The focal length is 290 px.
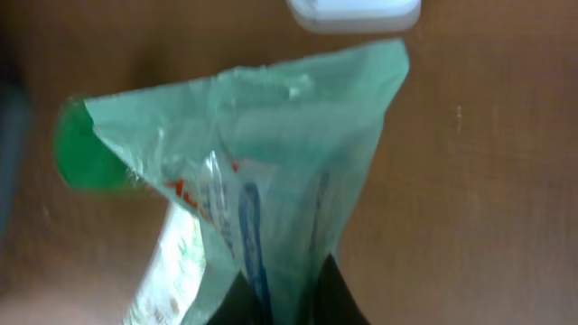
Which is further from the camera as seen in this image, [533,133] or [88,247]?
[88,247]

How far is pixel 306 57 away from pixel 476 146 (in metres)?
0.138

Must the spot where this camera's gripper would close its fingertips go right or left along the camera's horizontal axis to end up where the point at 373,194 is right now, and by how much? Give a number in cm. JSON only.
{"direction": "right", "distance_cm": 6.1}

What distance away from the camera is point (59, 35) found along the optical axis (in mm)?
396

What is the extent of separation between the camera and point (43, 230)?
373mm

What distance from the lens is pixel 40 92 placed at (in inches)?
15.95

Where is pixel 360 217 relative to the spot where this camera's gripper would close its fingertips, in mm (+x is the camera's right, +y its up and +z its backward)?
(53, -4, -114)

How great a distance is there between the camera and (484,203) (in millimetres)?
178

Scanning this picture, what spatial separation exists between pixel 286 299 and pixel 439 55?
0.639ft

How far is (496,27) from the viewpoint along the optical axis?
18.3 cm

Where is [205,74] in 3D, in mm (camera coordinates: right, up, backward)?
(-78, 84, -280)

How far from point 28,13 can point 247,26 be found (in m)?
0.403

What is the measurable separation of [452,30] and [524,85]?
0.183ft

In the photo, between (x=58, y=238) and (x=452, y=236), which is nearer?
(x=452, y=236)

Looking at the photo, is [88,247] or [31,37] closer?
[88,247]

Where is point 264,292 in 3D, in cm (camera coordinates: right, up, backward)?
(-0.5, -3.0, -6.7)

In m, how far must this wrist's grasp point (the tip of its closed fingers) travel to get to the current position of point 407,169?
0.136

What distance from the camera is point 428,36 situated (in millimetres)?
199

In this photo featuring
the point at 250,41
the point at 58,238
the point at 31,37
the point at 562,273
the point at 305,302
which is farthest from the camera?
the point at 31,37

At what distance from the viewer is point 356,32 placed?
22.1cm

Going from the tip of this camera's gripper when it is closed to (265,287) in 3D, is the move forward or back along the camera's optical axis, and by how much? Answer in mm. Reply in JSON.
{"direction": "back", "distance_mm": 26}

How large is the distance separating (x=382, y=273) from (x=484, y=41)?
0.165 meters

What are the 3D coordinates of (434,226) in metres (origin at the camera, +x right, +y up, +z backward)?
(0.096, -0.041, -0.188)

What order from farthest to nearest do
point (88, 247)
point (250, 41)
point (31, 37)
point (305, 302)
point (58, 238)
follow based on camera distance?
point (31, 37)
point (58, 238)
point (88, 247)
point (250, 41)
point (305, 302)

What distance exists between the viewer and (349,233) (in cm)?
21.1

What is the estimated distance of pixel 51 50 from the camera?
15.78 inches

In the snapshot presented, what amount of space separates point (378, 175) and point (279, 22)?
15.4cm
